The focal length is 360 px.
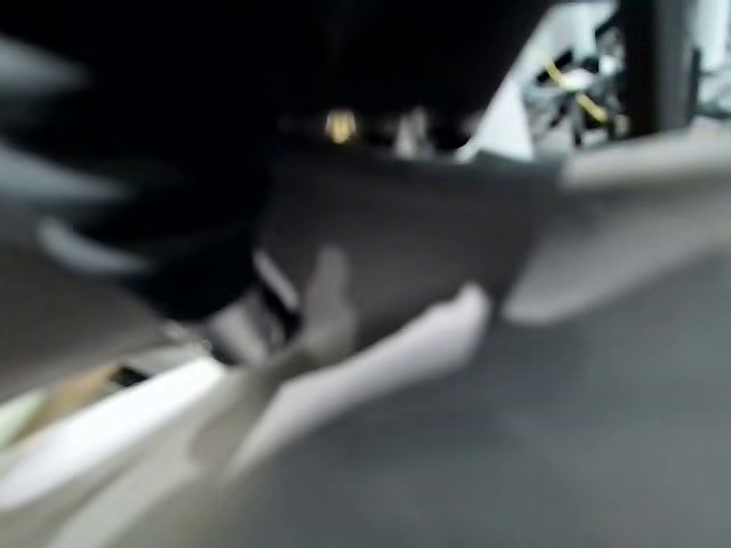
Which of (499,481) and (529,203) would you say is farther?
(529,203)

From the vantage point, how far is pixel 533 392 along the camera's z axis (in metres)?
0.073

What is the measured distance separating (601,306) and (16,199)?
11.3 centimetres

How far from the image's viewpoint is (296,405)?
0.298 ft

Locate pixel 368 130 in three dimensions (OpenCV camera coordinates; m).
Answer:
(0.006, -0.047, 0.105)

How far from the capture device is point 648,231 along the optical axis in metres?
0.084

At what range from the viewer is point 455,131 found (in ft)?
0.323

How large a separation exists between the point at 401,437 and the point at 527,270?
0.050 metres

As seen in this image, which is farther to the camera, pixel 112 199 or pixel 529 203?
pixel 529 203

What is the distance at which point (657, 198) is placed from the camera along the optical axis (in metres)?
0.083

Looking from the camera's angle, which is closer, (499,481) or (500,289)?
(499,481)

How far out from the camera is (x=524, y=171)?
0.090m

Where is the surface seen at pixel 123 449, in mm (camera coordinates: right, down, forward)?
(-82, 58, 132)

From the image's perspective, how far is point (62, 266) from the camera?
78 millimetres

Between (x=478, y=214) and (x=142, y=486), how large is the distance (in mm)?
118

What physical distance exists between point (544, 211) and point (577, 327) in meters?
0.029

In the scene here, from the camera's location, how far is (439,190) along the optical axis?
0.094 metres

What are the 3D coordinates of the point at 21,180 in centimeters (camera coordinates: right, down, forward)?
(-4.8, -1.6, 5.3)

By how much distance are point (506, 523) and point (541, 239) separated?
0.205ft

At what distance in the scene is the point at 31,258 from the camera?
0.076 m

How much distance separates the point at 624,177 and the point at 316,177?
0.076 meters
